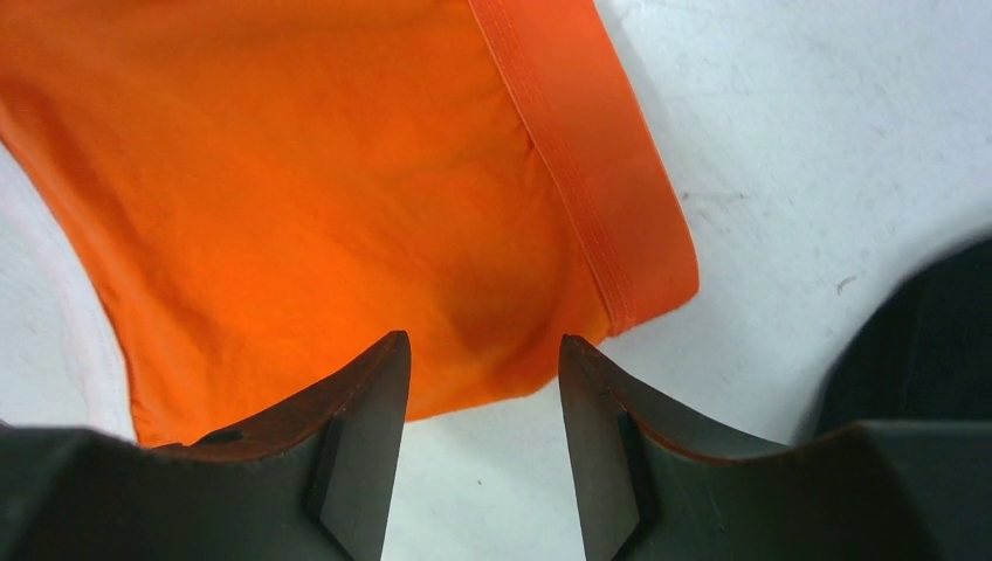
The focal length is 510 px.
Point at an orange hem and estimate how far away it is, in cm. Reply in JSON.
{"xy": [545, 35], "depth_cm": 14.5}
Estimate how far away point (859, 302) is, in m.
0.176
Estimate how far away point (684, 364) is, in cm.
19.2
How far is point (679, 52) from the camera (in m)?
0.146
